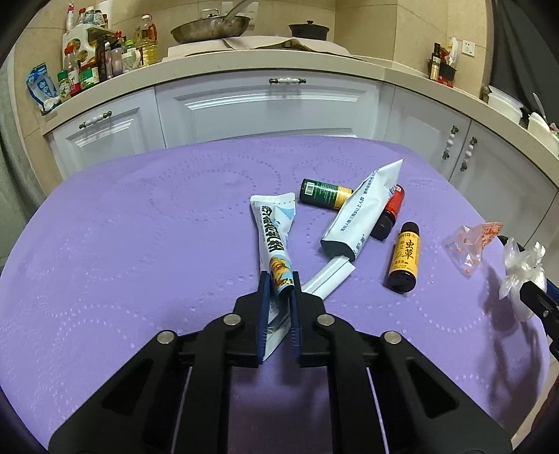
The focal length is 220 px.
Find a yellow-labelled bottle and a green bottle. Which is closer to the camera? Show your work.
Yellow-labelled bottle: at (405, 258), depth ≈ 14.5 cm
Green bottle: at (323, 194), depth ≈ 20.9 cm
Depths: 14.5 < 20.9
Closer: yellow-labelled bottle
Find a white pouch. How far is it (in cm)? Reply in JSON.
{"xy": [360, 210], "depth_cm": 16.7}
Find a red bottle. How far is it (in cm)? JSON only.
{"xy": [391, 210], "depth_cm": 18.8}
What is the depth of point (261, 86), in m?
0.55
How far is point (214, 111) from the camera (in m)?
0.56
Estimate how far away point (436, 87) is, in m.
0.44
